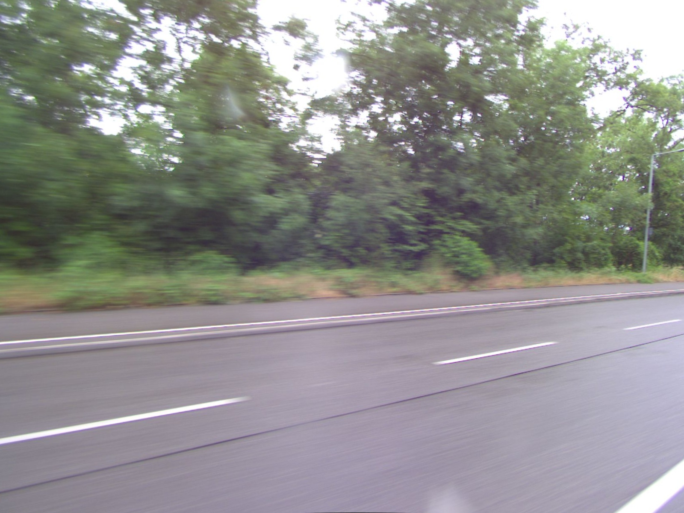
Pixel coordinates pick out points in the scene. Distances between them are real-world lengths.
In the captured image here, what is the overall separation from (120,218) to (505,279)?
1418 cm

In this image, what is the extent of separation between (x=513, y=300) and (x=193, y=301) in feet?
30.0

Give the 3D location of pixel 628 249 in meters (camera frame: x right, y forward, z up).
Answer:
(19.79, 28.25, 0.44)

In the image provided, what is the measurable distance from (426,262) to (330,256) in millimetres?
3830

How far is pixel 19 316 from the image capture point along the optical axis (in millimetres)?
8009

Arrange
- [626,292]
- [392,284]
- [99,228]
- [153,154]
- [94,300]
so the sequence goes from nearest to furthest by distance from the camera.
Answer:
[94,300] < [153,154] < [99,228] < [392,284] < [626,292]

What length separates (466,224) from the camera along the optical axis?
17.7m

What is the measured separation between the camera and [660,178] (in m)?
29.5

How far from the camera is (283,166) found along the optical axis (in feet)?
52.5

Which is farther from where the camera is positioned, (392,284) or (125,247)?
(392,284)

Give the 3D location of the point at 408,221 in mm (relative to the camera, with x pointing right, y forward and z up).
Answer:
(2714, 16876, 1363)

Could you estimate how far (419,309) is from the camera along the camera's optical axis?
10.6 metres

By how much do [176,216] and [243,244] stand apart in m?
2.66

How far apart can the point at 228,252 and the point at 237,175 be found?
2.62 m

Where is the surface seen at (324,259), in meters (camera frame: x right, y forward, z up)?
(-0.67, 16.46, -0.11)

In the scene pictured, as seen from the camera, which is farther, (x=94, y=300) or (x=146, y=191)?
(x=146, y=191)

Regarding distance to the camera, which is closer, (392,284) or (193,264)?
(193,264)

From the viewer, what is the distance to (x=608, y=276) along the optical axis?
22.1m

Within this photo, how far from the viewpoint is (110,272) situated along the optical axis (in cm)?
986

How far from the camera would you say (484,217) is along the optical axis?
1803cm

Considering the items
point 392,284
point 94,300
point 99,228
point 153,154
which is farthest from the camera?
point 392,284

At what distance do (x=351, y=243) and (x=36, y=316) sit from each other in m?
9.79

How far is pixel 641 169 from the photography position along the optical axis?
30.5 metres
